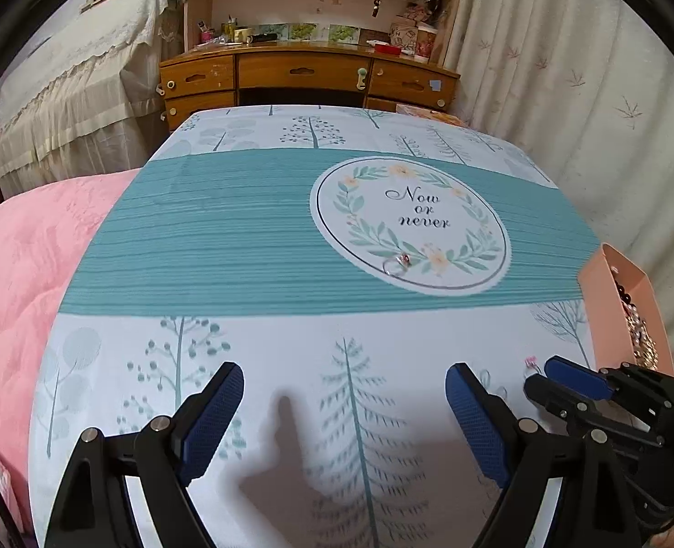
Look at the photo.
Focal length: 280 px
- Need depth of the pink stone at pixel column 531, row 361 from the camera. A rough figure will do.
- Roughly 17 centimeters from the viewpoint.
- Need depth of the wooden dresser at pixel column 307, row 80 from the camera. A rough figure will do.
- Roughly 86 centimeters from the viewpoint.
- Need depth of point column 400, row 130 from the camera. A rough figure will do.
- Roughly 40 centimeters from the viewpoint.
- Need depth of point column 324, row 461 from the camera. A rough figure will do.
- Roughly 12 centimeters from the viewpoint.
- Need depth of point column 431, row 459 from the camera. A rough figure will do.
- Roughly 12 centimeters from the viewpoint.
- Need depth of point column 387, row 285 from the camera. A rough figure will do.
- Roughly 20 centimeters from the viewpoint.
